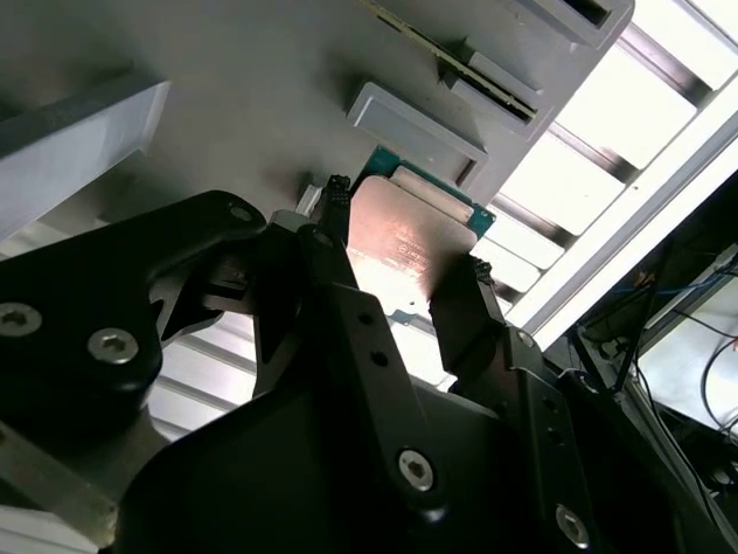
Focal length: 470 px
**Is distance camera to pixel (x=185, y=87) smaller than 8.7 centimetres?**
no

**Estimate depth: pixel (x=40, y=188).**
roughly 12.9 centimetres

**Is pixel (x=166, y=119) more in the foreground than the cpu at (x=411, y=242)?**
no

**Pixel (x=453, y=452) is how far from the camera?**
roughly 7.6 centimetres

**How far is pixel (x=235, y=56) from where the picture was taken?**
roughly 17.8 centimetres

**Depth estimate for pixel (x=466, y=489), please.**
roughly 7.0 centimetres

**For the log: distance between pixel (x=185, y=87) and the cpu at (x=411, y=242)?**
roughly 11.5 centimetres

**Depth estimate for pixel (x=33, y=96), please.**
roughly 18.7 centimetres

